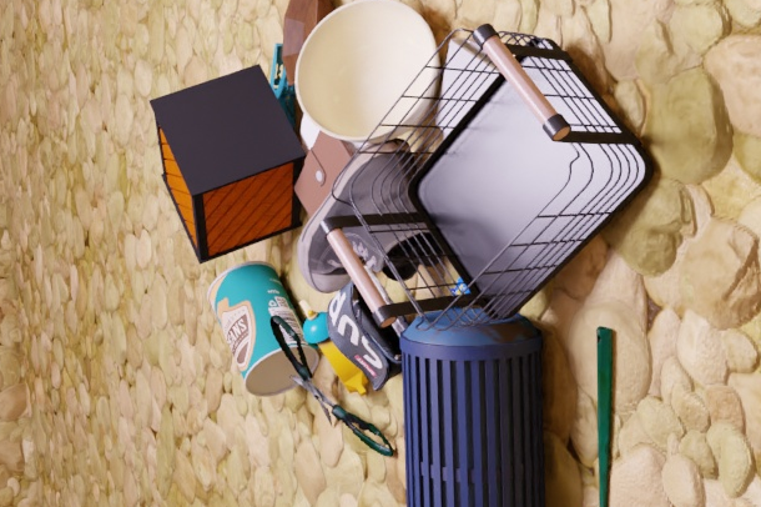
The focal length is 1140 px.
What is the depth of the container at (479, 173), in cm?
93.9
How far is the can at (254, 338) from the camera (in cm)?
147.2
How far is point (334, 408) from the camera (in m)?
1.33
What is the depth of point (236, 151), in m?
1.33
